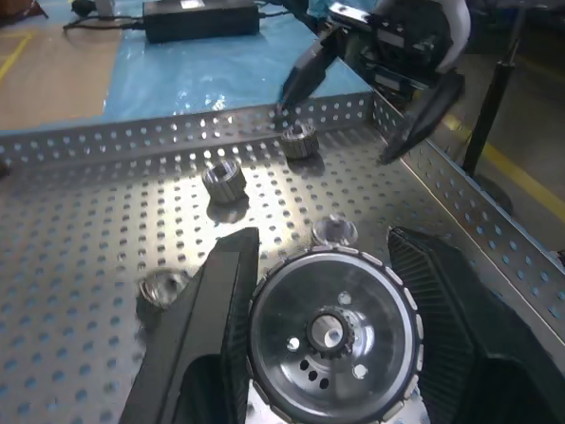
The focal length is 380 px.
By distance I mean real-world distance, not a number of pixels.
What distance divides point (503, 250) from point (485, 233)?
19 mm

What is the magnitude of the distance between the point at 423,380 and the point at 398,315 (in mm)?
17

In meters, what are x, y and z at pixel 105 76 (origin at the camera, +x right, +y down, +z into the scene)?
(-0.262, -0.201, 0.543)

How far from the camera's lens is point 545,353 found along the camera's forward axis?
0.203 feet

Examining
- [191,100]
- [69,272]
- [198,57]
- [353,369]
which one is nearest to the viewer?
[353,369]

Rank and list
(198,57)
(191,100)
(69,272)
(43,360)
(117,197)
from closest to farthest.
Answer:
(43,360) < (69,272) < (117,197) < (191,100) < (198,57)

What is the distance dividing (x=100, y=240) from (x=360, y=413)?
0.272 meters

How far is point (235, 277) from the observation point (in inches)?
3.10

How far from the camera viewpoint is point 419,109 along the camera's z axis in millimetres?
218

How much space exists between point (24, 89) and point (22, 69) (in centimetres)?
8.7

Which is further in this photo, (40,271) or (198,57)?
(198,57)

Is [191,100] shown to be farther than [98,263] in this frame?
Yes

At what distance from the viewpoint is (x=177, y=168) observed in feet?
1.191

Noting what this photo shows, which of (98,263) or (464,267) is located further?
(98,263)

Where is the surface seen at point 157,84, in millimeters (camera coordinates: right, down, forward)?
(-176, -179, 517)

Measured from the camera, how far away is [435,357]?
7.5 cm

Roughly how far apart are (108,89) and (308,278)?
1.708ft

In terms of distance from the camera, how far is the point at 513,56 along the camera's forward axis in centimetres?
103.2

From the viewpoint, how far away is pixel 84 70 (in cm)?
56.0

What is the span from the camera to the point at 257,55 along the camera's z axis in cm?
59.5

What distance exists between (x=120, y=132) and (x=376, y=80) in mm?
254

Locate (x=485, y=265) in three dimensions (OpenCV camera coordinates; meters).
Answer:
(0.147, 0.039, 0.267)

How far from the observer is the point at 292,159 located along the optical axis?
373 mm
